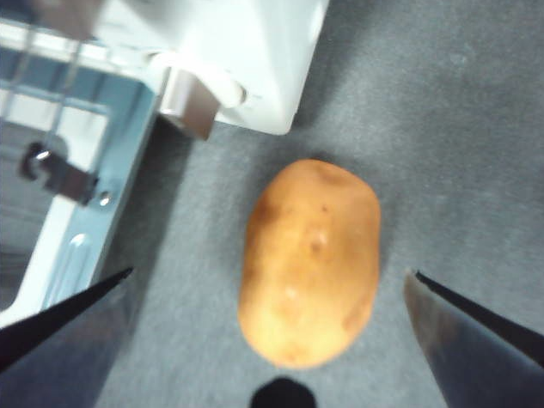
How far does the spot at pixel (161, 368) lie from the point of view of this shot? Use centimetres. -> I'd say 21.7 cm.
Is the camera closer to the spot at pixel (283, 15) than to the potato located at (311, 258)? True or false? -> True
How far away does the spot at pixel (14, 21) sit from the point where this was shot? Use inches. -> Looks like 7.4 in.
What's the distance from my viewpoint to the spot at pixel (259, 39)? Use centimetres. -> Looks like 10.8 cm.
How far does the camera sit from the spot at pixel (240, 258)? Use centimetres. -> The depth is 21.9 cm.
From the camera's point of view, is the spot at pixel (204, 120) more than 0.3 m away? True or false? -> False
